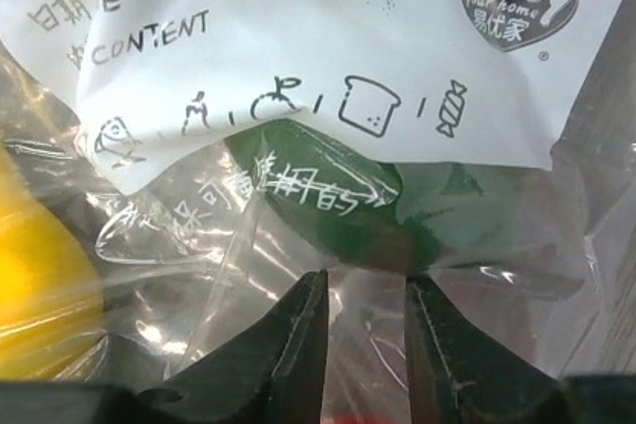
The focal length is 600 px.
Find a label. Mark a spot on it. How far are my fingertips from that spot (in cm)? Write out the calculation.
Where the fingertips would meet: at (364, 286), depth: about 14.9 cm
Label: at (417, 32), depth: about 11.5 cm
Forward = object depth - fingertip depth = 11.5 - 14.9 = -3.4 cm
Right of the fingertips: about 1.1 cm
Down from the fingertips: about -5.3 cm
Straight-line distance = sqrt(forward^2 + right^2 + down^2) = sqrt((-3.4)^2 + 1.1^2 + (-5.3)^2) = 6.4 cm
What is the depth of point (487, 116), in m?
0.117
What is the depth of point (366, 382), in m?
0.163
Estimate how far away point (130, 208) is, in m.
0.164
